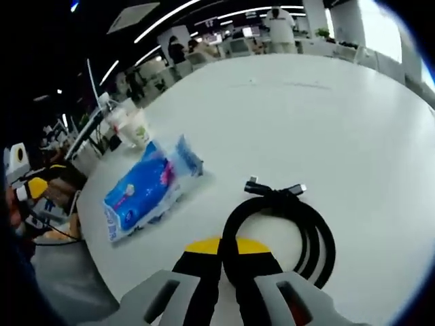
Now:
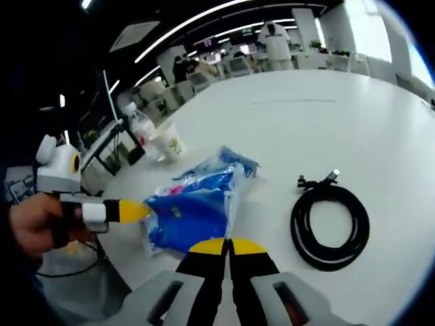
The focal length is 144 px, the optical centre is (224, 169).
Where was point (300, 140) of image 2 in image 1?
[270, 131]
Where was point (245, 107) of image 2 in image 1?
[224, 90]
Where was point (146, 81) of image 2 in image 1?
[146, 60]
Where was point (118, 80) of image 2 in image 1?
[117, 60]
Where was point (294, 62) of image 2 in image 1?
[299, 48]
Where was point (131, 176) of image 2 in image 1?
[112, 161]
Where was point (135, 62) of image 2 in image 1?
[134, 42]
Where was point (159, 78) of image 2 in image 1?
[159, 57]
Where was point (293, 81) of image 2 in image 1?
[287, 64]
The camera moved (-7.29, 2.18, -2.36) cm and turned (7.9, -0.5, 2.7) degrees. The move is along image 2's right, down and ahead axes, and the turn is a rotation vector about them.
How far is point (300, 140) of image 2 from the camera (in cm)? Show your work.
Match in image 1: (270, 131)
Lens distortion: too large to triangulate
Depth ~ 24.2 cm
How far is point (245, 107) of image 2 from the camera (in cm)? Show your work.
Match in image 1: (224, 90)
Lens distortion: too large to triangulate
Depth ~ 42.5 cm
